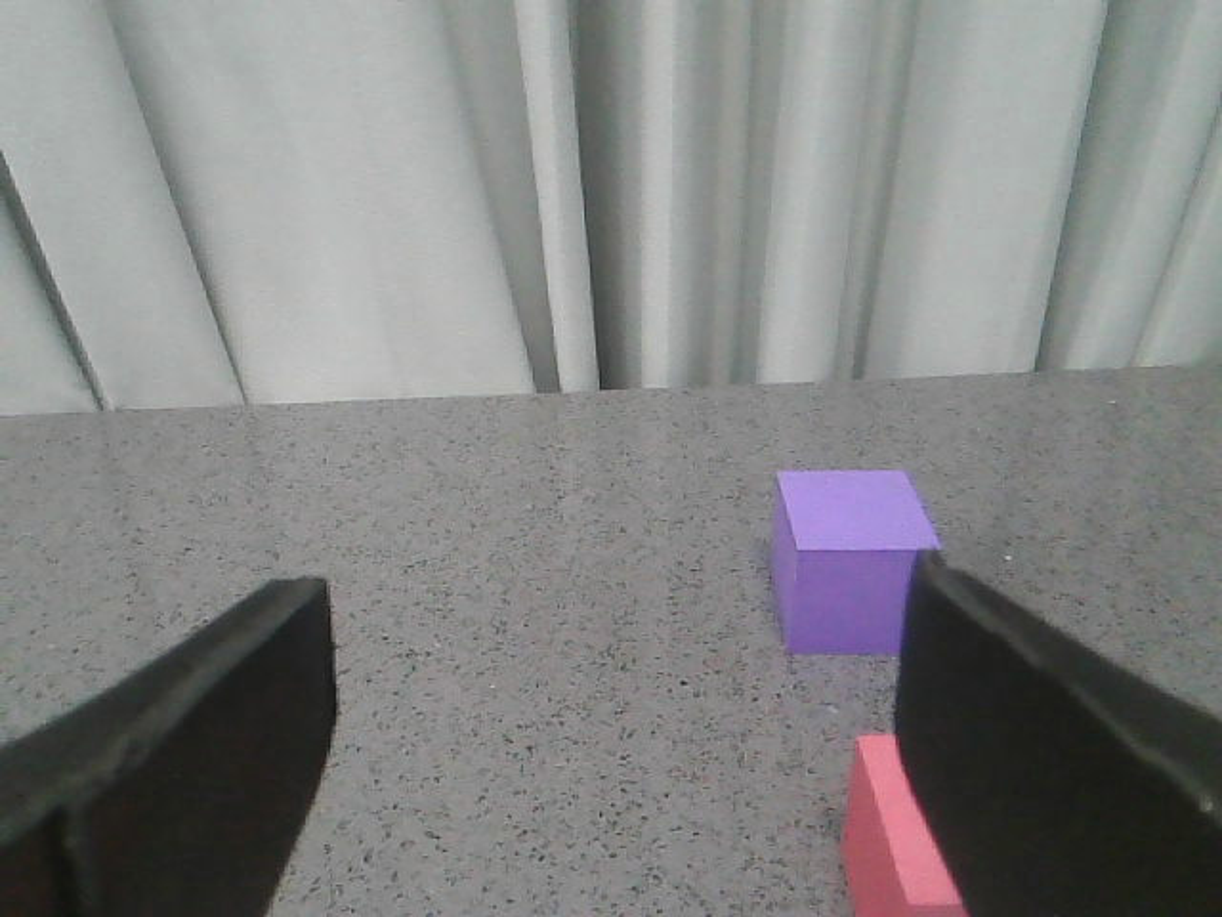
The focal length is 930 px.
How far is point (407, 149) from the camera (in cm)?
56.7
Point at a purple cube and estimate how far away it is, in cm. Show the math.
Pixel: (850, 530)
Opposite edges: (855, 470), (855, 652)
Span in the image = 652 - 470 = 182 px
Real span ~ 8.3 cm
Distance = focal length * real span / span in the image = 930 * 8.3 / 182 = 42.4 cm
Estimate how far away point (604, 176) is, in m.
0.610
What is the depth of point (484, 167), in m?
0.592
